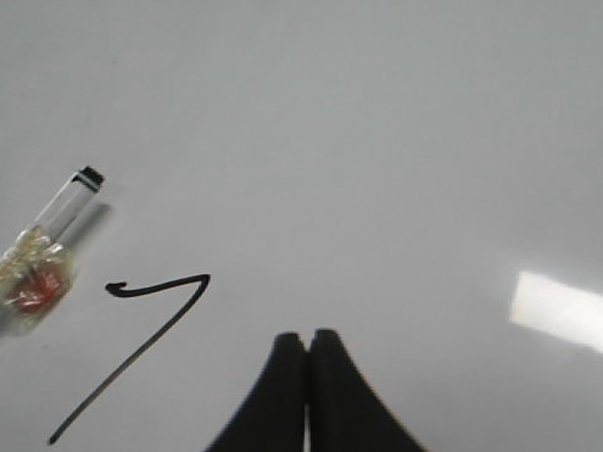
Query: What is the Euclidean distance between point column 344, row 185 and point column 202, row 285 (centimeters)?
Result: 8.4
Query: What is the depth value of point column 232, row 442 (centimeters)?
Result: 7.7
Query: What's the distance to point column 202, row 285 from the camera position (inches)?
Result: 11.3
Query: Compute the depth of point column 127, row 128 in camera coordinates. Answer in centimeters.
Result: 36.5
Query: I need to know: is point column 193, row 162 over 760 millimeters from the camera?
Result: nope
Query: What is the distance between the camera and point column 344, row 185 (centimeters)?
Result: 28.9
